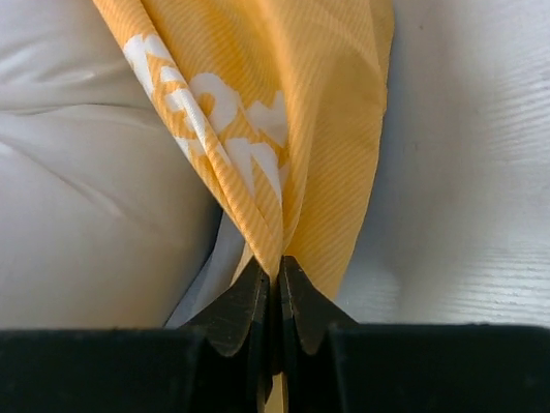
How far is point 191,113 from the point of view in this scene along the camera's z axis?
0.139 metres

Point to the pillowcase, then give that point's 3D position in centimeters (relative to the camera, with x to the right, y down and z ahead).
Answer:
[258, 102], at (-0.6, -4.0, 15.9)

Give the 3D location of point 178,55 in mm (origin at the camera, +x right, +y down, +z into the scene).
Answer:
(-37, -57, 154)

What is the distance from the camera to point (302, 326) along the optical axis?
8.0 centimetres

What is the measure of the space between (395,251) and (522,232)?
0.240 feet

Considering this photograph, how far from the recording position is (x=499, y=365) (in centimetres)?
3.1

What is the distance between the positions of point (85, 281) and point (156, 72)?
13.8cm

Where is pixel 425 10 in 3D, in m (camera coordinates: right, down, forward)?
(0.084, -0.109, 0.223)

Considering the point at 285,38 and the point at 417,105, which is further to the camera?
the point at 417,105

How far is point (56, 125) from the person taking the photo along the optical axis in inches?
8.99

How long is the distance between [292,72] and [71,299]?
7.00 inches

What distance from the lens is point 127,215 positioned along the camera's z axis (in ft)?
0.766

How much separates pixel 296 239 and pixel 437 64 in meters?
0.139

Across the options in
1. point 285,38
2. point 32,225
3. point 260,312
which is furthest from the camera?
point 32,225

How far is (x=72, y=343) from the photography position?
33 mm

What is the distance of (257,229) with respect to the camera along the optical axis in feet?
0.423

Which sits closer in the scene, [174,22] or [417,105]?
[174,22]

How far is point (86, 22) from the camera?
0.220m
